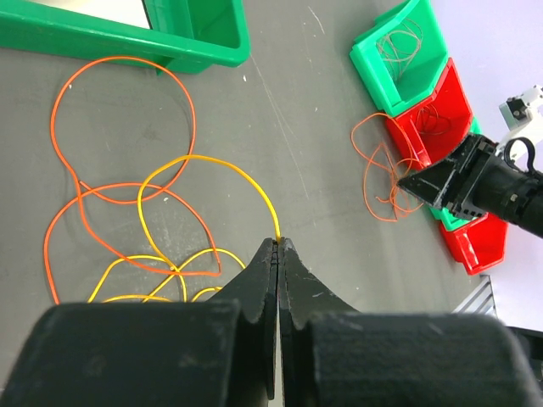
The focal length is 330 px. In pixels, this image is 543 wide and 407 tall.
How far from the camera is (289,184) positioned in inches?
14.74

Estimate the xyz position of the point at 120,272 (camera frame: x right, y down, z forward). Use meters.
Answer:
(-0.115, 0.051, 0.243)

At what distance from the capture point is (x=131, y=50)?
23.5 centimetres

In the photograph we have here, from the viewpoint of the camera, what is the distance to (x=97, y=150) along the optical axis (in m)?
0.244

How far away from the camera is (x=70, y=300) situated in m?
0.220

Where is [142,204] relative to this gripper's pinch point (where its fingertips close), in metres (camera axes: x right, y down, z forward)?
(-0.106, -0.019, 0.112)

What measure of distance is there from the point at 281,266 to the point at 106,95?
22.2cm

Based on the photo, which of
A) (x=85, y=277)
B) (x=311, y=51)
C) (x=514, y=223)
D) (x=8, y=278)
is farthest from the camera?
(x=311, y=51)

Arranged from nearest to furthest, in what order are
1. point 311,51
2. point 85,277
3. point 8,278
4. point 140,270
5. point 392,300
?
1. point 8,278
2. point 85,277
3. point 140,270
4. point 311,51
5. point 392,300

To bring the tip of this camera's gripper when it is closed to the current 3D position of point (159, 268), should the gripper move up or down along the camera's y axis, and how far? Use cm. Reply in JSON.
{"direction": "down", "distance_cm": 3.2}

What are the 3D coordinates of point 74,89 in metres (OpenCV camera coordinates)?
(-0.146, -0.083, 0.238)

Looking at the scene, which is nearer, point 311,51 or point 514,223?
point 514,223

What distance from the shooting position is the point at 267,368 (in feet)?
0.197

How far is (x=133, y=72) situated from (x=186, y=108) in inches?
2.00

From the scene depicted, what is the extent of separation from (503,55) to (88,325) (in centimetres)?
89.4

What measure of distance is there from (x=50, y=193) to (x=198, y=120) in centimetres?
13.6

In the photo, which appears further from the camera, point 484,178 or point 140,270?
point 484,178

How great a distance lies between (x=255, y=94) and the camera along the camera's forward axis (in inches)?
14.06

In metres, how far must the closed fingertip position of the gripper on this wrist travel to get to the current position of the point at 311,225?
0.246

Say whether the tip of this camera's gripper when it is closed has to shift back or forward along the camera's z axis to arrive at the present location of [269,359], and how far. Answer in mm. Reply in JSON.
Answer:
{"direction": "back", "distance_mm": 88}

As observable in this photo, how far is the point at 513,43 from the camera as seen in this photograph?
2.235 ft

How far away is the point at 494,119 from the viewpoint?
0.724m

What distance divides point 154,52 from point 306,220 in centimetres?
23.3

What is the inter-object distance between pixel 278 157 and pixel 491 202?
0.255 meters

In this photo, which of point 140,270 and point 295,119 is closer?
point 140,270

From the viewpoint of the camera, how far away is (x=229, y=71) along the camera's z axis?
13.27 inches

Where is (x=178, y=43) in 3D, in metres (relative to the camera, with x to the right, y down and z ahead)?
(-0.068, -0.113, 0.231)
